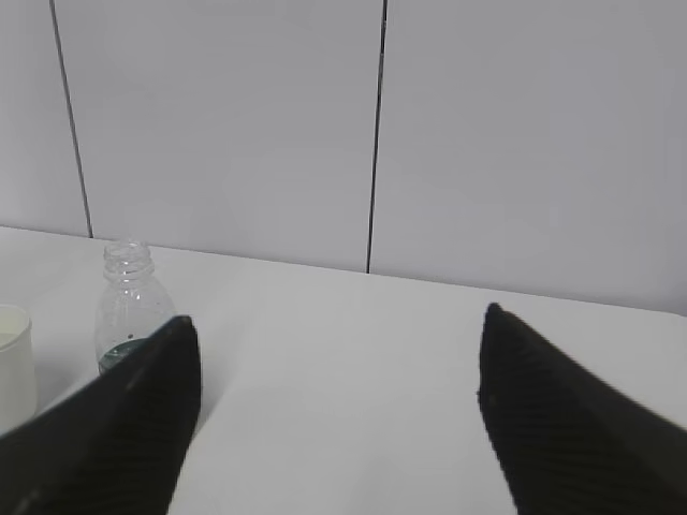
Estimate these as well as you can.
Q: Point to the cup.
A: (14, 366)
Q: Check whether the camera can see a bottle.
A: Yes.
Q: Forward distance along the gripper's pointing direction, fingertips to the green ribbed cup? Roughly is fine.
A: There isn't a green ribbed cup in this view.
